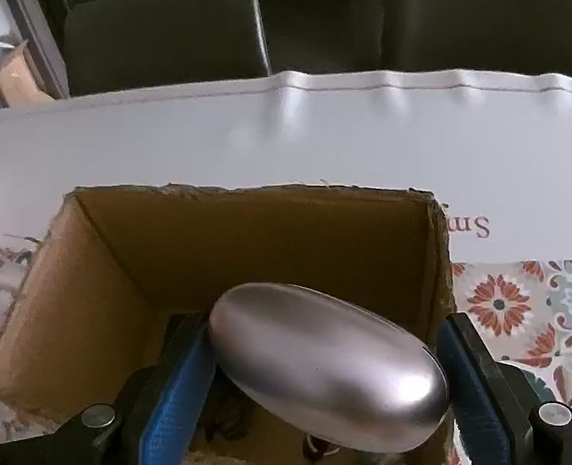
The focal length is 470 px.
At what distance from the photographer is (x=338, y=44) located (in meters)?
1.941

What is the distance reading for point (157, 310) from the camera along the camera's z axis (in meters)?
0.379

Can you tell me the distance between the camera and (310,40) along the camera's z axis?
6.573 ft

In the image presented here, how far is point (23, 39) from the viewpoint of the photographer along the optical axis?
1.510 meters

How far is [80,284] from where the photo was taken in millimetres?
294

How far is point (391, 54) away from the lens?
2.366 ft

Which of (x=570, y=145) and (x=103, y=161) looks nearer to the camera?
(x=570, y=145)

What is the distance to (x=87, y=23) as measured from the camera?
2.138 ft

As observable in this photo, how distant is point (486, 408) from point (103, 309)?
11.70 inches

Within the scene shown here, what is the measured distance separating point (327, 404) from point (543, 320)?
31.1 cm

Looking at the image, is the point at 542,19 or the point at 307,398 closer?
the point at 307,398

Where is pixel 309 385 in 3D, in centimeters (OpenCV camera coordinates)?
(0.4, 3.0, 8.8)

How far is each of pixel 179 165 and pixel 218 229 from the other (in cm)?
26.2

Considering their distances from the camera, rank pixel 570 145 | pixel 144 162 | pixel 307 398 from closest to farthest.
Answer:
pixel 307 398, pixel 570 145, pixel 144 162

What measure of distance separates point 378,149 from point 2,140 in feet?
1.918

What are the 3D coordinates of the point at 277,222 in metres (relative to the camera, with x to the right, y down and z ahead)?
(-0.005, -0.006, 0.264)

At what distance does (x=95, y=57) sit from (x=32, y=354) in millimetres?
581

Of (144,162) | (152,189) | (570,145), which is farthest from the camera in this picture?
(144,162)

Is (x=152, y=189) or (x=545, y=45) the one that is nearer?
(x=152, y=189)

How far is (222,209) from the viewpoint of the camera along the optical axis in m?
0.262

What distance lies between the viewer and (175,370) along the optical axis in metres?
0.090

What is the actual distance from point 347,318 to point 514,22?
714 millimetres

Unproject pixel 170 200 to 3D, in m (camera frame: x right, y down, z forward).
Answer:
(-0.067, -0.018, 0.264)
